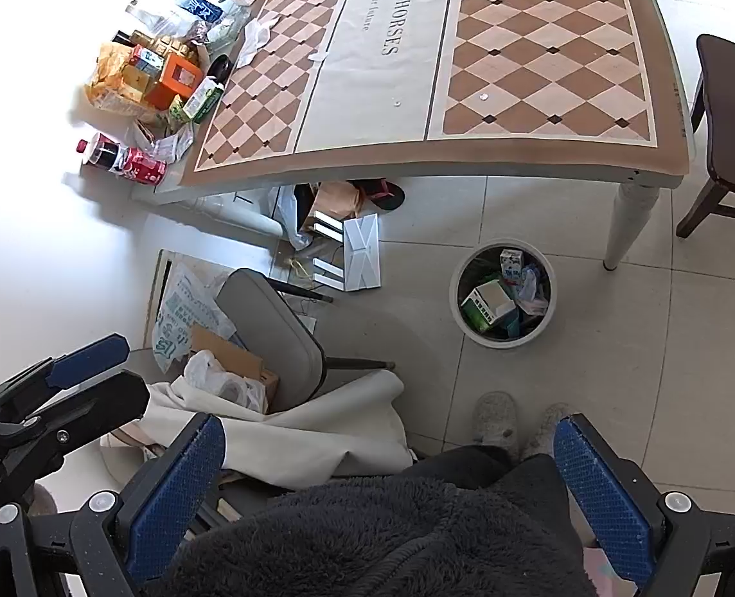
From the camera, how far is the bin? Answer: Approx. 36.4 in.
Point to any cloth, then give the depth in inches. Answer: x=455, y=40, 19.7 in
Find the distance between the point at x=705, y=281 and the camera. Answer: Approx. 33.4 in.
Depth of the point at x=375, y=270 from the viewer? Answer: Approx. 55.1 in.
